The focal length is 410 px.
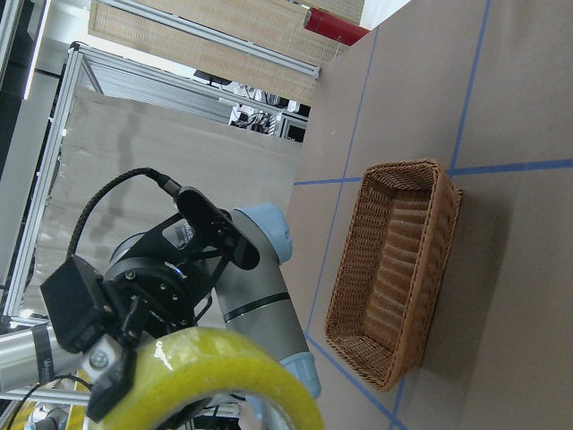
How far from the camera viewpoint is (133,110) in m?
1.526

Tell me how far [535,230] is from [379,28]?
2.149 feet

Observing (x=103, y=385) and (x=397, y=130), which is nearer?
(x=103, y=385)

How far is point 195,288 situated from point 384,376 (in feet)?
1.120

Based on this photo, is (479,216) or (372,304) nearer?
(479,216)

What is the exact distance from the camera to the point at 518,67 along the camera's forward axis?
1.812ft

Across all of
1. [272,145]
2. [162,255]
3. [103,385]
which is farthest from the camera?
[272,145]

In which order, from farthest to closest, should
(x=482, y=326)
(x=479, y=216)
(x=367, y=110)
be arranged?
(x=367, y=110), (x=479, y=216), (x=482, y=326)

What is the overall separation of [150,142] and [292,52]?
2.015 ft

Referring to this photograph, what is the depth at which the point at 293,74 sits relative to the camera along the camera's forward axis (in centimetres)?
141.7

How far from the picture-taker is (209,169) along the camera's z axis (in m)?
1.555

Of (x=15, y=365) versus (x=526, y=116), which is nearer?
(x=15, y=365)

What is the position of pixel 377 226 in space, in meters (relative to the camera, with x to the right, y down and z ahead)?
(0.159, 0.022, 0.725)

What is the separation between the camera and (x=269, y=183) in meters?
1.390

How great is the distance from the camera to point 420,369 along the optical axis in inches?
22.67

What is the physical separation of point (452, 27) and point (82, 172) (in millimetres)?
1300

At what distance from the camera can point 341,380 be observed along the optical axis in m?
0.735

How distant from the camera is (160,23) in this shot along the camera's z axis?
1.295m

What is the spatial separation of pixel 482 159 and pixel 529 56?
0.471 ft

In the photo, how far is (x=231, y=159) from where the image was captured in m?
1.561

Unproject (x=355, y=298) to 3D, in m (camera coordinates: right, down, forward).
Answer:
(0.121, 0.149, 0.722)

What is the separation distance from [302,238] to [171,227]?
661 mm

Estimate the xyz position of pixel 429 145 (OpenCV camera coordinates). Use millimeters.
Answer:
(235, -112, 682)
